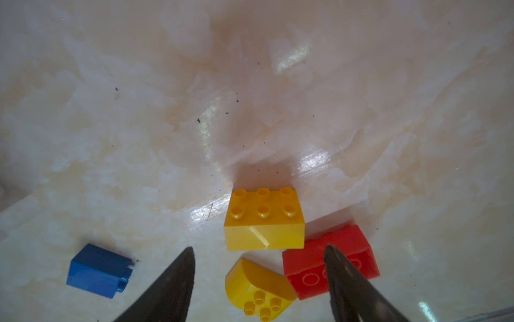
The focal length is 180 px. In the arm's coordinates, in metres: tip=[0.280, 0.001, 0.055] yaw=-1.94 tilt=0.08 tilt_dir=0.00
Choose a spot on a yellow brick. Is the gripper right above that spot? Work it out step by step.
Yellow brick: pixel (265, 223)
Where the gripper would land: (257, 231)
Error right in the image ≈ 0.005 m
Error up in the image ≈ 0.005 m
Image right, in the arm's axes = (cos(yaw), sin(yaw)) = (cos(-1.94), sin(-1.94)) = (-0.361, -0.933)
Image up, in the arm's axes = (-sin(yaw), cos(yaw)) = (0.933, -0.361)
Move = error right × image right + error up × image up = 0.005 × (-0.361, -0.933) + 0.005 × (0.933, -0.361) = (0.003, -0.006) m
New position = tip + move = (0.280, 0.001) + (0.003, -0.006) = (0.283, -0.005) m
Length of the move = √(0.003² + (-0.006)²) = 0.007 m
Lined up (within 0.02 m)? 0.007 < 0.02, so yes
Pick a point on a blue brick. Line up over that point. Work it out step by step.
Blue brick: pixel (99, 273)
Where the gripper would land: (257, 231)
Error right in the image ≈ -0.130 m
Error up in the image ≈ -0.058 m
Image right, in the arm's axes = (cos(yaw), sin(yaw)) = (cos(-1.94), sin(-1.94)) = (-0.361, -0.933)
Image up, in the arm's axes = (-sin(yaw), cos(yaw)) = (0.933, -0.361)
Move = error right × image right + error up × image up = -0.130 × (-0.361, -0.933) + (-0.058) × (0.933, -0.361) = (-0.007, 0.142) m
New position = tip + move = (0.280, 0.001) + (-0.007, 0.142) = (0.273, 0.143) m
Length of the move = √((-0.007)² + 0.142²) = 0.142 m
Lined up to begin with (within 0.02 m)? 0.142 ≥ 0.02, so no
